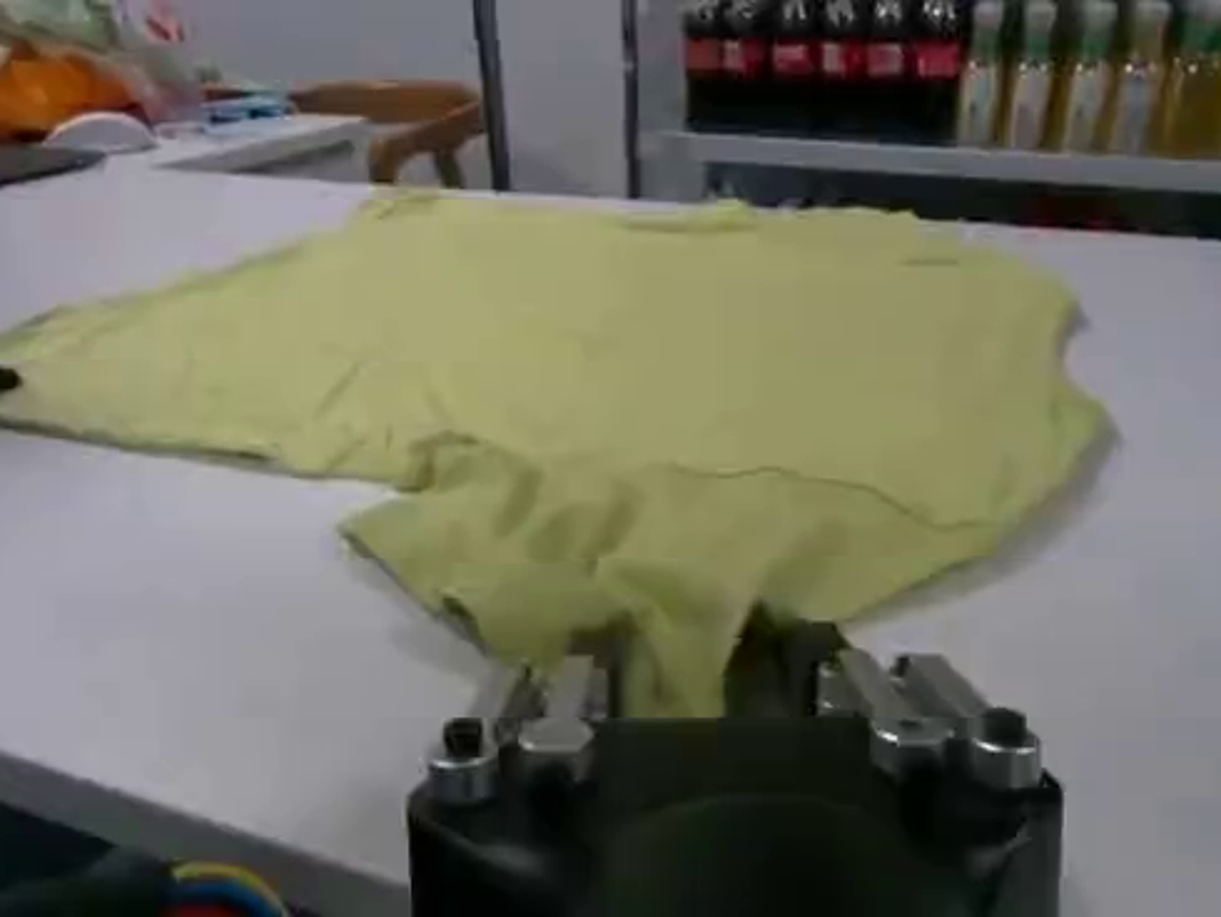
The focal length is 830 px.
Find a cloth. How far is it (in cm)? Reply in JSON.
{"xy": [708, 412], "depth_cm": 32.3}
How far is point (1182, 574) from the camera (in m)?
0.239
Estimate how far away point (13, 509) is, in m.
0.265
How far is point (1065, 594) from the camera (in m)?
0.232
